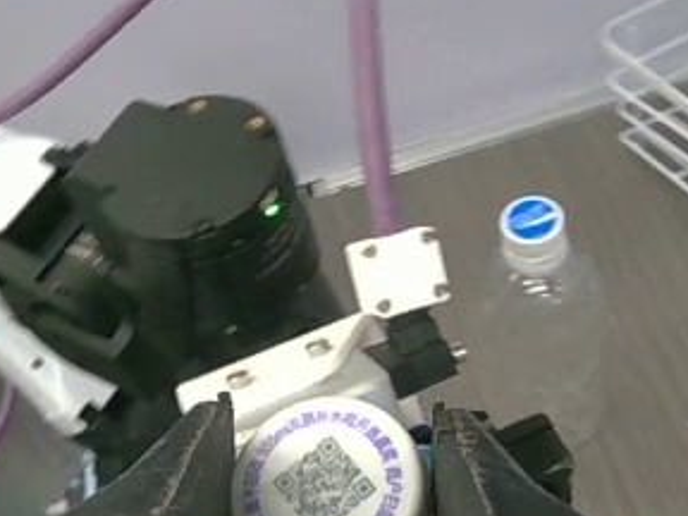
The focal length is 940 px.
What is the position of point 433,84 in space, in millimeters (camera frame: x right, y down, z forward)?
(78, -148, 817)

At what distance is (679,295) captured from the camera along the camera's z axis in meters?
0.652

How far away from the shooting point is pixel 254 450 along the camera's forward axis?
5.40 inches

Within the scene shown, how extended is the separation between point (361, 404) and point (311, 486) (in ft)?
0.047

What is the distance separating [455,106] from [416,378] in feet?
2.125

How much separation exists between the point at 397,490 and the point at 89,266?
243mm

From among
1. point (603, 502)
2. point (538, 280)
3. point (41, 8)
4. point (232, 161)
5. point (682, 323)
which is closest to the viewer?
point (232, 161)

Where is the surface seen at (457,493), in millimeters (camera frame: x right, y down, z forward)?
(14, 30, 116)

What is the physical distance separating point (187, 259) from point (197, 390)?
0.184ft

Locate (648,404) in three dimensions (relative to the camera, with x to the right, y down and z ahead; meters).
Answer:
(0.201, 0.097, 0.608)

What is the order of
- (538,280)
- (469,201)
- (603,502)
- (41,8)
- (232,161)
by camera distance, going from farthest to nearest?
(469,201) → (41,8) → (603,502) → (538,280) → (232,161)

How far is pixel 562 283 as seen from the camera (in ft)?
1.551

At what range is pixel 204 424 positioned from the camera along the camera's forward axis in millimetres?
132

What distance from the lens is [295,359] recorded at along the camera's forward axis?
219mm

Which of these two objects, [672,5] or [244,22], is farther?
[672,5]

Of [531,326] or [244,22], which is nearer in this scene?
[531,326]

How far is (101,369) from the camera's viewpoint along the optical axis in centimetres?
35.2

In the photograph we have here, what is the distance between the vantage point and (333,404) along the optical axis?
0.139m

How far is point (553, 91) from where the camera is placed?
844 millimetres

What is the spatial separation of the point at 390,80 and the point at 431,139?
0.203 ft

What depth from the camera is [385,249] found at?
0.218 metres

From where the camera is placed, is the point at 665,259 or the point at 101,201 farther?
the point at 665,259

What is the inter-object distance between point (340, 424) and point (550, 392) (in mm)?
429
